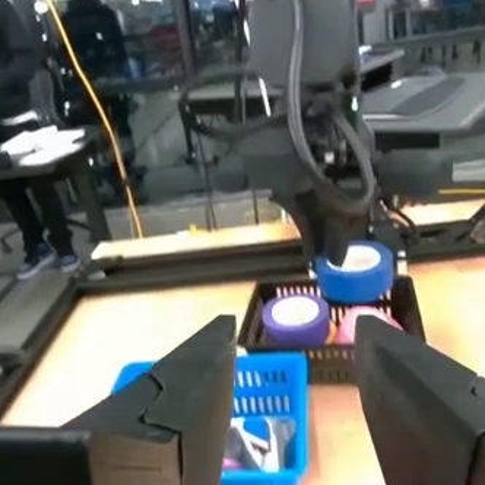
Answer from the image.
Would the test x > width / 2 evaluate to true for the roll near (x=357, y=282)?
yes

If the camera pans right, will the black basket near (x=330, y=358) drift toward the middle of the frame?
yes

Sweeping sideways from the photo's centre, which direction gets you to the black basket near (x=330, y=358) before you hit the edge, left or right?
right

